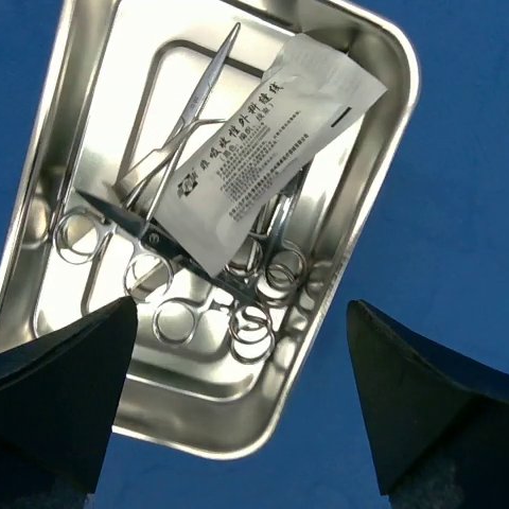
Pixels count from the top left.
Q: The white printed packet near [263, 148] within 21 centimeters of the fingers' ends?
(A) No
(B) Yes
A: (B)
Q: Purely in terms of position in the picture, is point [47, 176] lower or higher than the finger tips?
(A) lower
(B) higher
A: (B)
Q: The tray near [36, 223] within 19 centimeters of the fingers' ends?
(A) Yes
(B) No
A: (A)
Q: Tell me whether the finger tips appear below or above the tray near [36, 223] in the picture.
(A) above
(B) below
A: (B)
